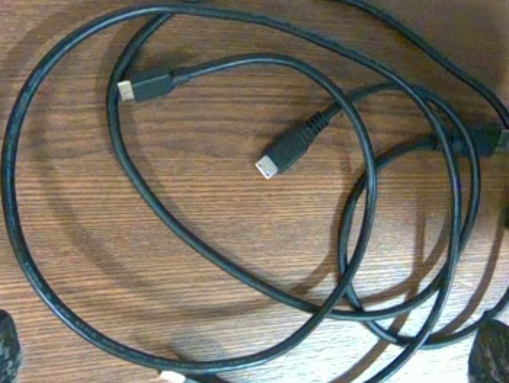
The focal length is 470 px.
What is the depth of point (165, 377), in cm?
23.2
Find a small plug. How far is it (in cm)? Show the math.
Location: (151, 83)
Opposite edges: (118, 91), (173, 78)
Size in the image = √((173 - 118)² + (91 - 78)²) = 57 px
Real size ≈ 2.7 cm
Depth = focal length · real size / size in the image = 470 · 2.7 / 57 = 22.3 cm
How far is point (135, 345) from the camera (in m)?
0.229
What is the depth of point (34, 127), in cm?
21.6
